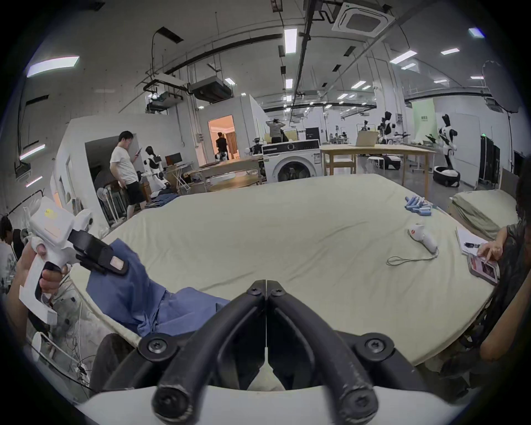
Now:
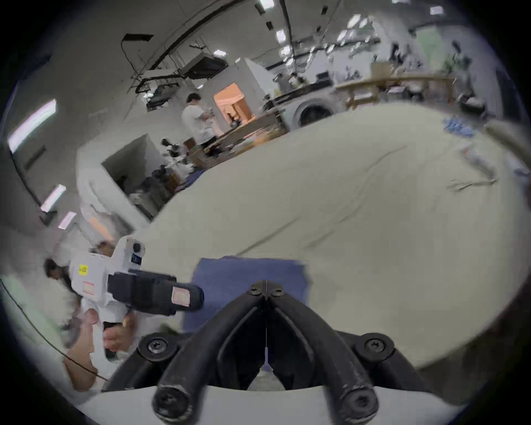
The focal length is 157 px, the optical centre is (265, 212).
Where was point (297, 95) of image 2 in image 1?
[284, 149]
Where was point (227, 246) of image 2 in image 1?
[192, 279]
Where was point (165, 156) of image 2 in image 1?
[145, 164]
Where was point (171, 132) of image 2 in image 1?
[158, 142]
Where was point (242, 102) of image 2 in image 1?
[232, 136]
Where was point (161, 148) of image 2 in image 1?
[144, 154]
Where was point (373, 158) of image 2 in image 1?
[332, 228]
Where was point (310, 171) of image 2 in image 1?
[276, 229]
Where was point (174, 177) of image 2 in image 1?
[146, 188]
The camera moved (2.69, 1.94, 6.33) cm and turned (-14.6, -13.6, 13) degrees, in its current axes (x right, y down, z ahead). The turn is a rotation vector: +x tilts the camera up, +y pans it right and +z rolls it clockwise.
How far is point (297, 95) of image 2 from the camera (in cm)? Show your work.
Match in image 1: (284, 149)
Lens distortion: too large to triangulate
Depth by eye ≈ 112.8 cm
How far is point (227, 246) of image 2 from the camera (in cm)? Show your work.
Match in image 1: (192, 279)
Lens distortion: too large to triangulate
Depth by eye ≈ 35.7 cm
